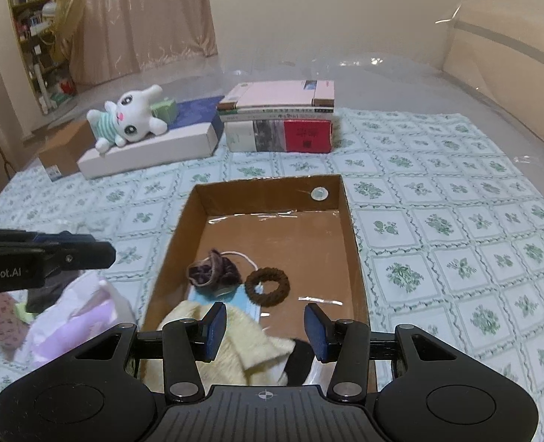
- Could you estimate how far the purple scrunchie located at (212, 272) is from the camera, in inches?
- 11.9 in
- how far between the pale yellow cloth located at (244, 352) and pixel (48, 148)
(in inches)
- 30.5 in
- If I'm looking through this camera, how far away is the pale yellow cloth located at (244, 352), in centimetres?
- 21.4 cm
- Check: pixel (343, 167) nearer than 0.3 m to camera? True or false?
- false
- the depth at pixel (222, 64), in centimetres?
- 121.2 cm
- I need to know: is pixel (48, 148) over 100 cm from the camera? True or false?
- false
